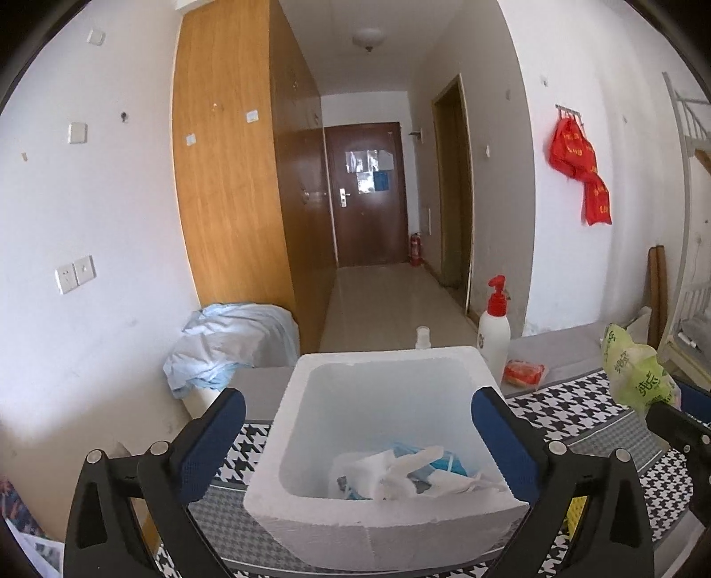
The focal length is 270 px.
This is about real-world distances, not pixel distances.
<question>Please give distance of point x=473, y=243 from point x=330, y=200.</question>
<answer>7.3 feet</answer>
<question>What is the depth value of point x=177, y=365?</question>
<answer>3.2 feet</answer>
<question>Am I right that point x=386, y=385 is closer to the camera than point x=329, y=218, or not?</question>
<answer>Yes</answer>
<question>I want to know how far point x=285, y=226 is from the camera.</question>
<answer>4.2 feet</answer>
